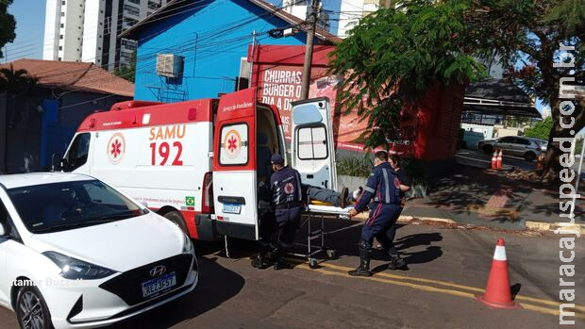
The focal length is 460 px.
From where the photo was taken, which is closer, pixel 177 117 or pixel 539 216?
pixel 177 117

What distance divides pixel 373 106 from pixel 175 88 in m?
14.3

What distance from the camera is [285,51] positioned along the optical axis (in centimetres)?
1645

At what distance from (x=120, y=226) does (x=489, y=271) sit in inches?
203

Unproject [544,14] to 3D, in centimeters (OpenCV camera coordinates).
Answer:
(568, -337, 1027)

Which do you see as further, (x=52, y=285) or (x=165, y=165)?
(x=165, y=165)

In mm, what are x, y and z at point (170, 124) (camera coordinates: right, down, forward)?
(-1901, -617, 7102)

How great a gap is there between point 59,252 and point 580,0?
9865 millimetres

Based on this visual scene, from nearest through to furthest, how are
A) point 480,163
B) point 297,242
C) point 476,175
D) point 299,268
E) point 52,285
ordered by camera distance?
point 52,285 < point 299,268 < point 297,242 < point 476,175 < point 480,163

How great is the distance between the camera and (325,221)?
10.3m

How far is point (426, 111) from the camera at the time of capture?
1352cm

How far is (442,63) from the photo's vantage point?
9.48 meters

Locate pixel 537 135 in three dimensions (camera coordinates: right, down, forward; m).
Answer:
(29.02, -3.47, 54.09)

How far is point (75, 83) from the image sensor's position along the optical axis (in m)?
28.2

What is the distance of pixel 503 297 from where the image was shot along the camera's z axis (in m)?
5.23

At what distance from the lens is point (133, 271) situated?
4250 millimetres

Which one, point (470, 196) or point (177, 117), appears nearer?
point (177, 117)

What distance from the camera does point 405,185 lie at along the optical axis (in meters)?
6.48

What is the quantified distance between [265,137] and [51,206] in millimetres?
3421

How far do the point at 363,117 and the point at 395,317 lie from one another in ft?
24.8

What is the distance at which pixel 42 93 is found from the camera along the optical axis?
977 inches

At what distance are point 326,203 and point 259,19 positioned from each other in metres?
16.1

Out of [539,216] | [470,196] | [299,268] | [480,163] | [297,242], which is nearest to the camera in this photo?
[299,268]
